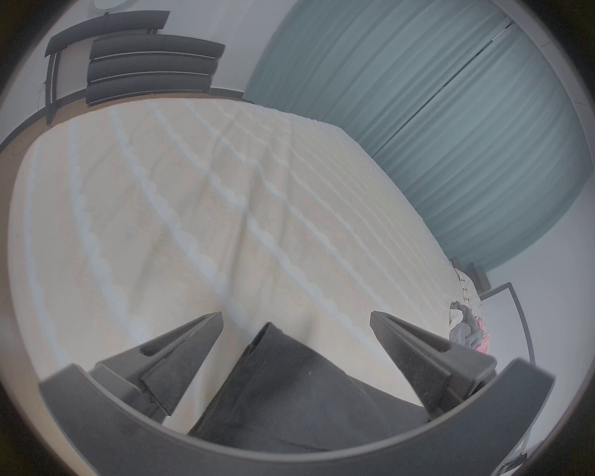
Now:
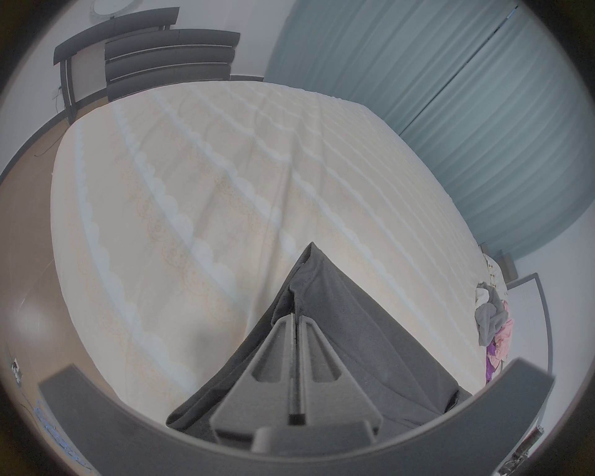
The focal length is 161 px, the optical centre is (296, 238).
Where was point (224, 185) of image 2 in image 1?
[163, 243]
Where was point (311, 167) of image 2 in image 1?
[272, 209]
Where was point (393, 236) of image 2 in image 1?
[362, 281]
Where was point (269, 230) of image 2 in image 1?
[214, 301]
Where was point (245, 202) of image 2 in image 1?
[187, 265]
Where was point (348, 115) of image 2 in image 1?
[322, 139]
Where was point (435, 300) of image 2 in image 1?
hidden
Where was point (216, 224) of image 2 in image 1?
[154, 297]
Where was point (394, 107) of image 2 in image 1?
[369, 129]
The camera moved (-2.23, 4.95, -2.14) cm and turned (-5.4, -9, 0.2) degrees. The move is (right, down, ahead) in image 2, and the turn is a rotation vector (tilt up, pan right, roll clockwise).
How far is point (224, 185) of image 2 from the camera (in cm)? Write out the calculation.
Same point in image 1: (163, 243)
Lens distortion: too large to triangulate
Estimated depth ≈ 15.8 cm
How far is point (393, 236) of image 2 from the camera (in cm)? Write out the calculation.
Same point in image 1: (362, 281)
Lens distortion: too large to triangulate
Estimated depth ≈ 24.9 cm
